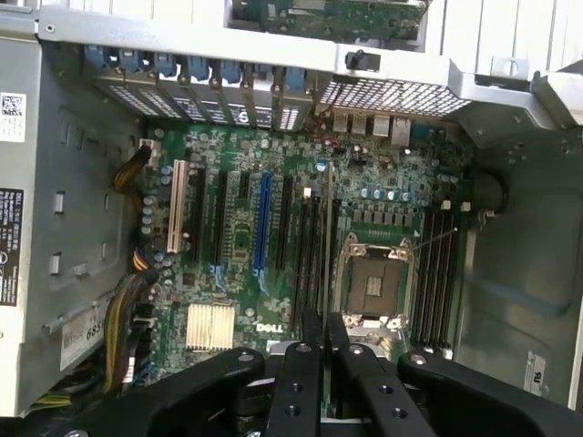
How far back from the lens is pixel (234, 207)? It's about 34.7 centimeters away.
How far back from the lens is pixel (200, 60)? It's about 20.0 centimeters away.
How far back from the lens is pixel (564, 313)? It's about 24.5 centimeters away.
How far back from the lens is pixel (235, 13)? It's about 31.4 centimeters away.
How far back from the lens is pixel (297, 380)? It's about 9.2 centimeters away.
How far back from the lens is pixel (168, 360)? It's about 34.6 centimeters away.
